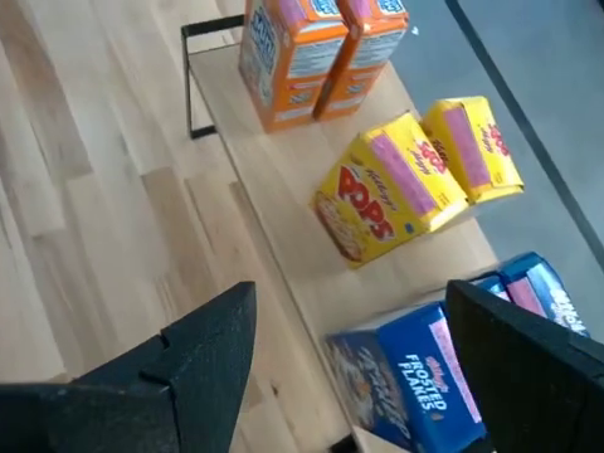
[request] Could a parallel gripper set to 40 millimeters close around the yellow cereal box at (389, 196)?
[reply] No.
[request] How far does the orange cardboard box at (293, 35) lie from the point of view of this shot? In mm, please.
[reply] Approximately 256 millimeters.
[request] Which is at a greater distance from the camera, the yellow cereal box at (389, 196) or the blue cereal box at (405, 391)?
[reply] I'd go with the yellow cereal box.
